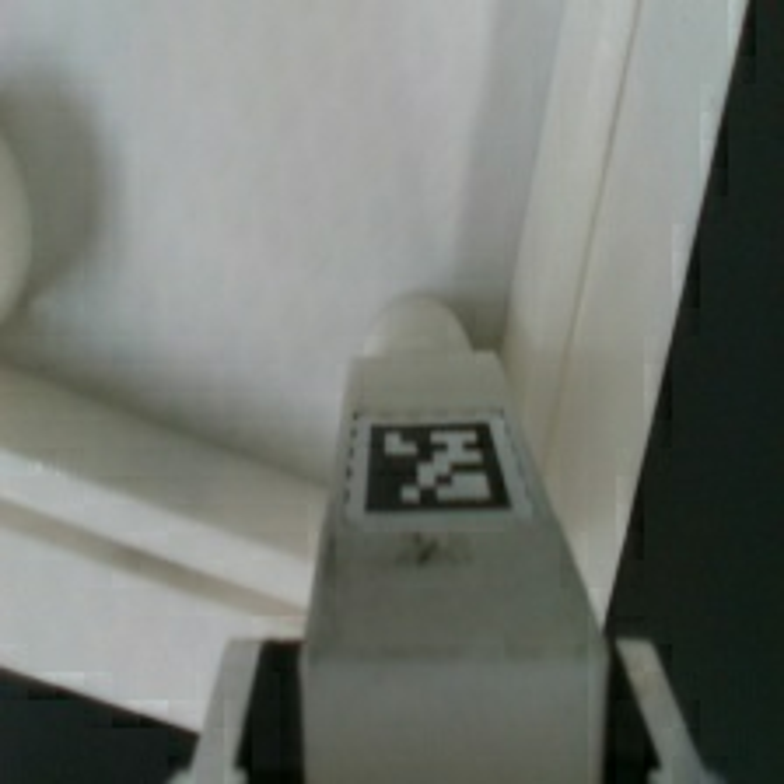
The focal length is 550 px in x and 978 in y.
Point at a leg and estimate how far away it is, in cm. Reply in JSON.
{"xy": [439, 526], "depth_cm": 7.2}
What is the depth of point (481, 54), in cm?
12.9
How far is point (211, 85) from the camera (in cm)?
12.7
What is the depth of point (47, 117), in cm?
12.7
